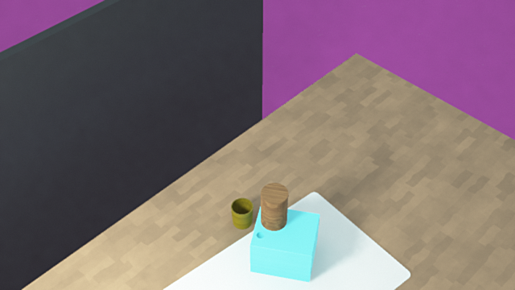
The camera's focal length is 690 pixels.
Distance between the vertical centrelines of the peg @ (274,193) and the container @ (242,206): 7 centimeters
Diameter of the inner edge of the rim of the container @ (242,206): 3 centimeters
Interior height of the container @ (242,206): 3 centimeters
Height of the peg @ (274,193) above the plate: 6 centimeters
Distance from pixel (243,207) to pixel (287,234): 12 centimeters
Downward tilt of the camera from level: 45°
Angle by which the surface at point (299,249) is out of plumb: 89°
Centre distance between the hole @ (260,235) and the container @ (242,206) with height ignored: 8 centimeters
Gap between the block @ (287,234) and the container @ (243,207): 2 centimeters
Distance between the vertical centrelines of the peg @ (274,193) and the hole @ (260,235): 3 centimeters
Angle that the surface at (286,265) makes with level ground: 90°
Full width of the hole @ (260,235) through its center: 1 centimeter
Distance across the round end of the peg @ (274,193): 4 centimeters
